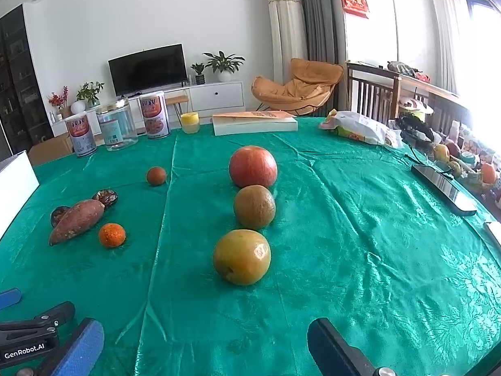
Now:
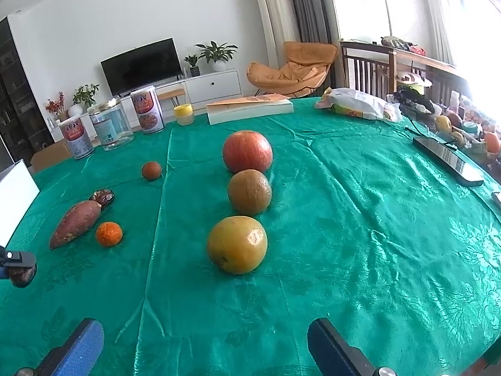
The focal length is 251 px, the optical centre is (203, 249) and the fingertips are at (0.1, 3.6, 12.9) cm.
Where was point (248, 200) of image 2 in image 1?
[254, 214]
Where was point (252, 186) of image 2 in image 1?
[258, 201]
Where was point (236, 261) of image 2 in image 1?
[241, 273]
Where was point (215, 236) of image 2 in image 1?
[223, 247]
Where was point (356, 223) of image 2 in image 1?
[353, 244]
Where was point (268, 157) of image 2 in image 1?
[273, 174]
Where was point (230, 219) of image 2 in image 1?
[237, 232]
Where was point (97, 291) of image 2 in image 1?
[98, 291]
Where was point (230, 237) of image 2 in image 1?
[238, 249]
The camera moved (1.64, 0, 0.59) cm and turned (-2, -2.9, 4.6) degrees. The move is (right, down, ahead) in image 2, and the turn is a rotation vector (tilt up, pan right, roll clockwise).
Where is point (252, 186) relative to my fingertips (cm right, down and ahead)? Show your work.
Same point in image 1: (258, 201)
Lens distortion: small
Without the rotation = (258, 201) rotated by (2, 2.9, -4.6) degrees = (267, 186)
Disparity in x = 267 - 252 = 15 px
Pixels from centre = 267 - 203 = 64 px
Depth = (focal length * move right - pixels from centre * move ahead) / disparity = (251 * 1.64 - 64 * 0.59) / 15 = (411.64 - 37.76) / 15 = 373.88 / 15 = 24.9 cm
Right of the camera ≈ 5.0 cm
Down from the camera ≈ -6.5 cm
Offset = (right, down, depth) - fingertips = (5.0, -6.5, 24.9) - (0.1, 3.6, 12.9) = (4.9, -10.1, 12.0) cm
If I closed now, would that point be between the fingertips? no
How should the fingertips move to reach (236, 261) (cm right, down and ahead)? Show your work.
Same point in image 1: (241, 273)
Lens distortion: small
Without the rotation = (241, 273) rotated by (2, 2.9, -4.6) degrees = (255, 261)
Disparity in x = 255 - 236 = 19 px
Pixels from centre = 255 - 203 = 52 px
Depth = (focal length * move right - pixels from centre * move ahead) / disparity = (251 * 1.64 - 52 * 0.59) / 19 = (411.64 - 30.68) / 19 = 380.96 / 19 = 20.1 cm
Right of the camera = (x - centre x) * depth / focal length = (236 - 203) * 20.1 / 251 = 2.6 cm
Down from the camera = (y - centre y) * depth / focal length = (261 - 249) * 20.1 / 251 = 1.0 cm
Offset = (right, down, depth) - fingertips = (2.6, 1.0, 20.1) - (0.1, 3.6, 12.9) = (2.5, -2.6, 7.2) cm
If I closed now, would that point be between the fingertips? no
